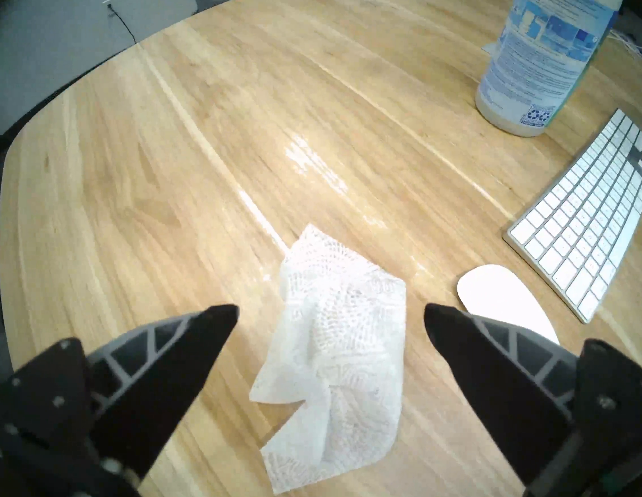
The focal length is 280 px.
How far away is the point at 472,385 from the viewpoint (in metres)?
0.080

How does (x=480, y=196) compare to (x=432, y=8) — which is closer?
(x=480, y=196)

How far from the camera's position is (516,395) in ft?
0.204

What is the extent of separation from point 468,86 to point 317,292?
357 mm

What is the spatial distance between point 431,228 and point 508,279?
79 millimetres

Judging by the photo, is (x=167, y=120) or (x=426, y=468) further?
(x=167, y=120)

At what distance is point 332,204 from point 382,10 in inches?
18.42

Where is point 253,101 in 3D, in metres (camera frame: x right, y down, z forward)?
(-0.088, -0.189, 0.338)

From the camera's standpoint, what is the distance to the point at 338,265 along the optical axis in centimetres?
23.7

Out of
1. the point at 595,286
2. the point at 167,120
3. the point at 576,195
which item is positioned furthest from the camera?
the point at 167,120

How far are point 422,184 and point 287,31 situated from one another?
0.370 meters

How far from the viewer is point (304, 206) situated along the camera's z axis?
0.878 ft

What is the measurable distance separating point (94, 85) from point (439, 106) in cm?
55.8

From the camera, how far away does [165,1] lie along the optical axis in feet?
4.962

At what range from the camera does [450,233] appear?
0.249 metres

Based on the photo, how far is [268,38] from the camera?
411 millimetres

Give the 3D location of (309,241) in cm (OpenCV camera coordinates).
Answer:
(-1.0, -0.6, 24.9)

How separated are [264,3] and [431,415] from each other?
71.5 centimetres

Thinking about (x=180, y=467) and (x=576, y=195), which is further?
(x=576, y=195)

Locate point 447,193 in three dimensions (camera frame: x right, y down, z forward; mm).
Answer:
(128, -56, 269)

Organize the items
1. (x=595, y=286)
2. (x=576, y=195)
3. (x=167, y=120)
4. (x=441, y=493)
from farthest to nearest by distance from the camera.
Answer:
(x=167, y=120) > (x=576, y=195) > (x=595, y=286) > (x=441, y=493)

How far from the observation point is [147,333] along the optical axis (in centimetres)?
7.5

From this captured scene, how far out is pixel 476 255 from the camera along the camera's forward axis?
23.9cm
